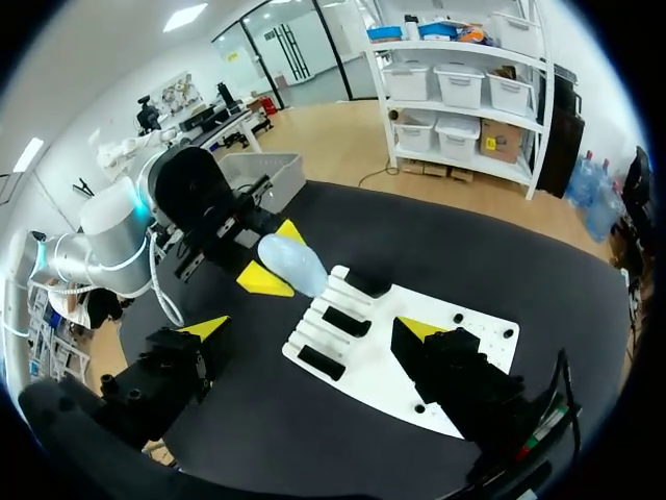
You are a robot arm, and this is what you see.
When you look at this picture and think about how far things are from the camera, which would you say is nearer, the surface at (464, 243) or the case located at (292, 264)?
the case located at (292, 264)
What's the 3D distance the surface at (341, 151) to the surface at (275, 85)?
around 2.79 m
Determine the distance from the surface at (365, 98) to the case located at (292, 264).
around 3.69 m
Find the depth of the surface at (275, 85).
around 3.43 m
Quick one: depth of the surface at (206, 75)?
around 3.18 m
